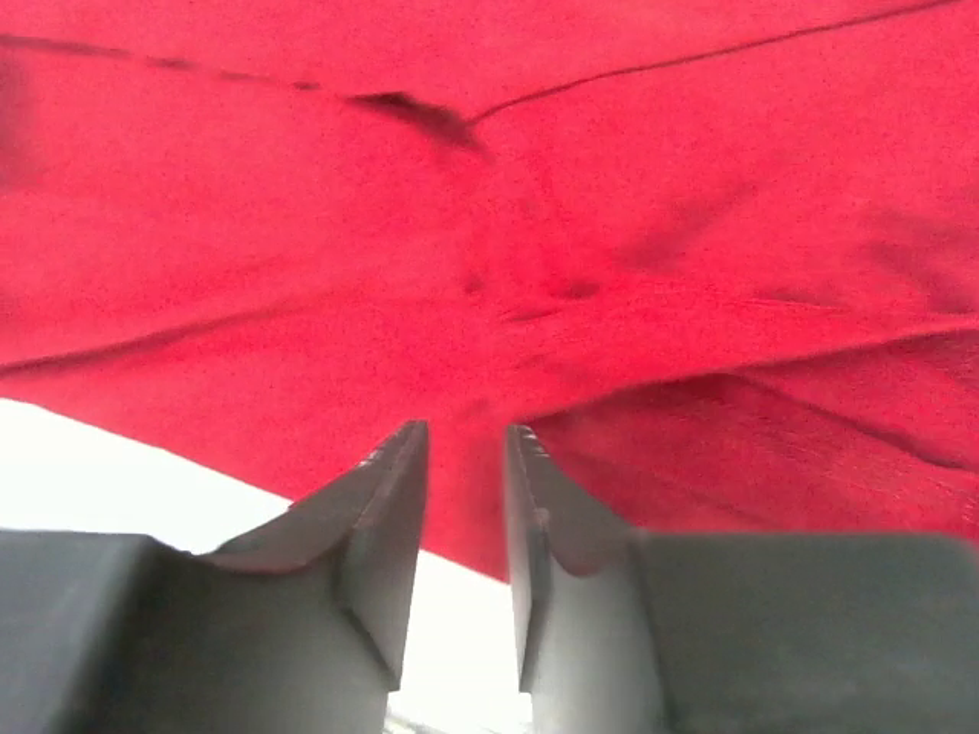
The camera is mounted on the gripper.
how far is the red cloth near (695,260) in front of gripper along the direction its pointing
Give it in cm. Digits only.
=> 4
The red cloth on the left side of the tool? Reply YES or NO.
=> NO
